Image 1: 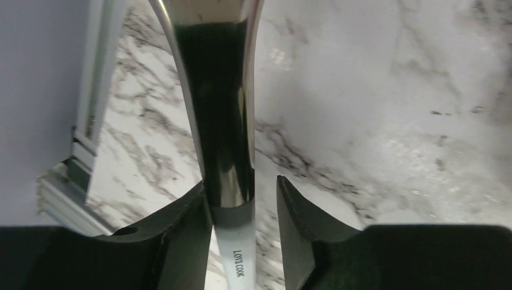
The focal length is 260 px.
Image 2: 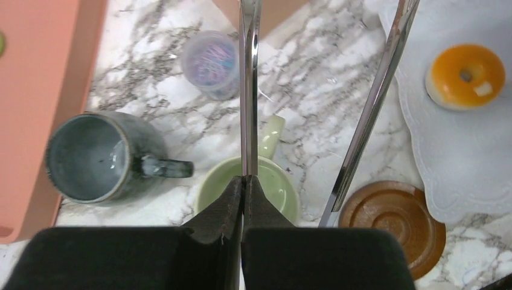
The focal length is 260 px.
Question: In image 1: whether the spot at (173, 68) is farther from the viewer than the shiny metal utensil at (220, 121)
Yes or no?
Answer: Yes.

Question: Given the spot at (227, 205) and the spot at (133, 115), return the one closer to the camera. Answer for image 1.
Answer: The spot at (227, 205).

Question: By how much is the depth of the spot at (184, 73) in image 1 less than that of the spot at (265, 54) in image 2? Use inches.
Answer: 9.1 in.

